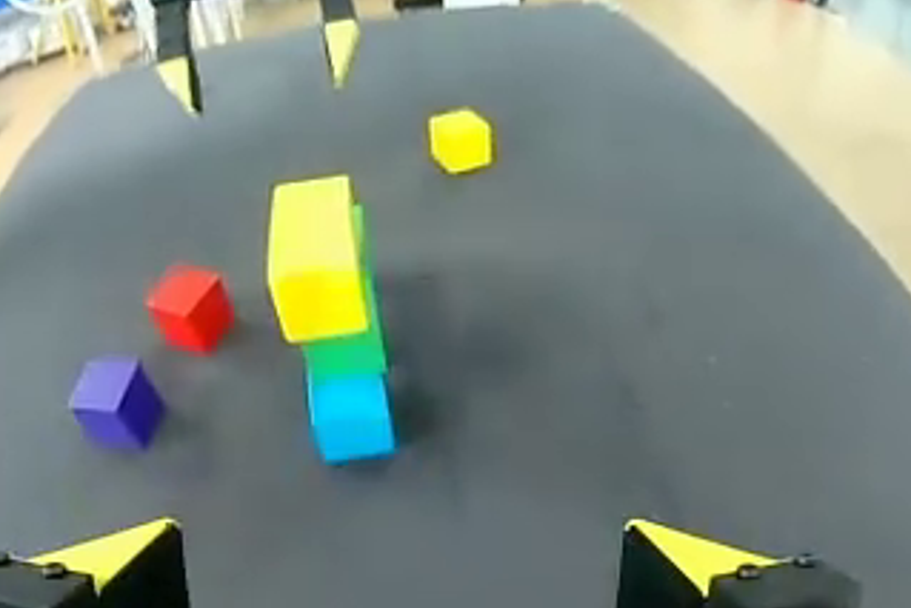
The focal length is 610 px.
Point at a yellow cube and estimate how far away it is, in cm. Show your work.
Position in the image: (312, 252)
Opposite edges: (269, 267), (359, 254)
Span in pixels = sqrt((359 - 269)^2 + (267 - 254)^2) = 91 px
Physical span: about 3.1 cm
Depth = focal length * physical span / span in pixels = 610 * 3.1 / 91 = 20.8 cm
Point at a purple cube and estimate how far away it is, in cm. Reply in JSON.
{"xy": [115, 403], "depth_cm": 23.7}
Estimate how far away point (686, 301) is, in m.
0.30
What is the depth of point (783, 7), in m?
3.25
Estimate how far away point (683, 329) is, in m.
0.28
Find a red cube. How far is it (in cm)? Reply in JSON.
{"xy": [192, 312], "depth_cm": 28.0}
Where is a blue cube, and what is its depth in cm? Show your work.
Position in the image: (352, 418)
Opposite edges: (313, 421), (389, 409)
Span in pixels = sqrt((389 - 313)^2 + (421 - 409)^2) = 77 px
Physical span: about 3.0 cm
Depth = focal length * physical span / span in pixels = 610 * 3.0 / 77 = 23.8 cm
